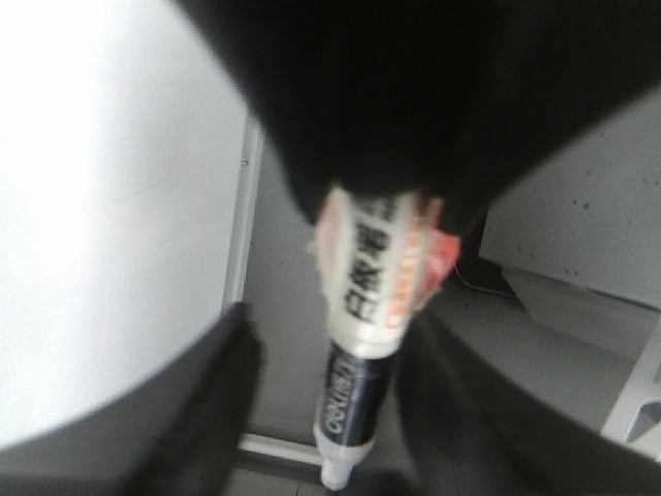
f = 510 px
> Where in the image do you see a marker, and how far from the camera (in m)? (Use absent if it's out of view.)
column 356, row 342, 0.09 m
